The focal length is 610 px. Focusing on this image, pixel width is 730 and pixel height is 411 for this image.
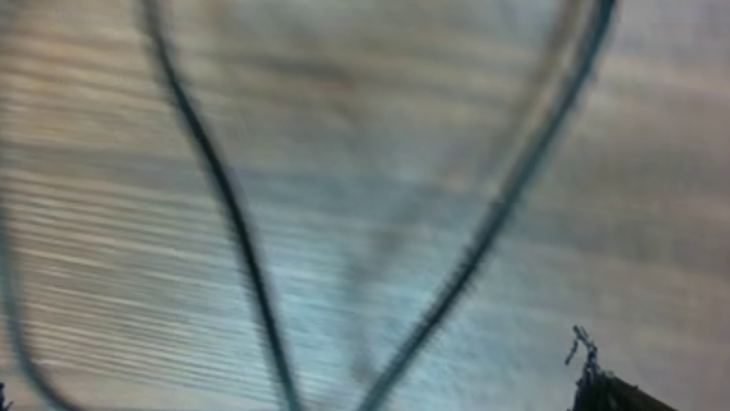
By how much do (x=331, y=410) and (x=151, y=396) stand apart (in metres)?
0.068

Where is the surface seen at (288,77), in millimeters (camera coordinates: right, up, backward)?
(-22, 36, -171)

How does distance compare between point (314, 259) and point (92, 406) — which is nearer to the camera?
point (314, 259)

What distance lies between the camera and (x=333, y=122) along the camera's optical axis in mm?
176

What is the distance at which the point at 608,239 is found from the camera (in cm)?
18.4

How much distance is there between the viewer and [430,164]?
0.179m

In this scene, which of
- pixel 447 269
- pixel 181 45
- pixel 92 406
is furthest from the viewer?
pixel 92 406

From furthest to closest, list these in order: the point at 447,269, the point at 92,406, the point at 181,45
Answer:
the point at 92,406
the point at 447,269
the point at 181,45

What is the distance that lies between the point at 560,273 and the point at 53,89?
16.4 centimetres

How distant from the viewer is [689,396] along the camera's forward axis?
0.203 meters

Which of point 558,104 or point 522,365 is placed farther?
point 522,365

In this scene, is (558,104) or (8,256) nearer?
(558,104)

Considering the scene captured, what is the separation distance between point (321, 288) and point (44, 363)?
0.115m

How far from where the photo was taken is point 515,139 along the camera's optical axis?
17.4cm

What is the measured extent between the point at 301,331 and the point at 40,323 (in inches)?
3.87

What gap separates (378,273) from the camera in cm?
19.4

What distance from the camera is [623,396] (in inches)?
3.47

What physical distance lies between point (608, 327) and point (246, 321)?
0.113m

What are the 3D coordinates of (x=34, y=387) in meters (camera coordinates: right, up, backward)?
(-0.129, -0.071, -0.226)

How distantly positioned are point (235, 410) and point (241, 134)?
0.105 meters

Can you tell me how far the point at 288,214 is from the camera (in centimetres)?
18.8

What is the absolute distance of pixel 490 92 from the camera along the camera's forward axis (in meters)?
0.169

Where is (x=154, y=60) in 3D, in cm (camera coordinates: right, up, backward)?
(-6.2, 4.3, -17.2)
